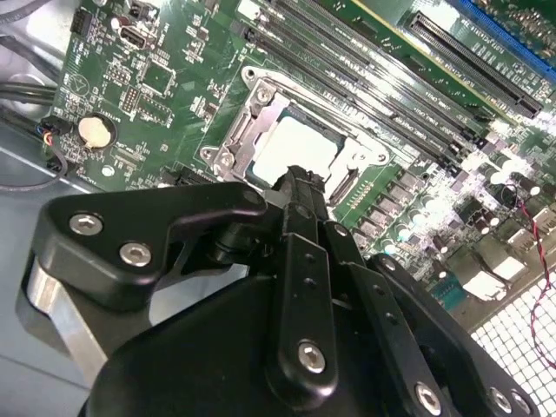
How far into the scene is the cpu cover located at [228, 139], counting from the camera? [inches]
8.2
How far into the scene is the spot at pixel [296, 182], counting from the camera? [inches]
5.8
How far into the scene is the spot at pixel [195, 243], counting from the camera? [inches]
4.1
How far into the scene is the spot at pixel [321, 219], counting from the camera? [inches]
5.1
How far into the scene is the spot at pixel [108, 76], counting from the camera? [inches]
7.9
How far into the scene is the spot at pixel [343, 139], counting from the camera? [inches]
8.1
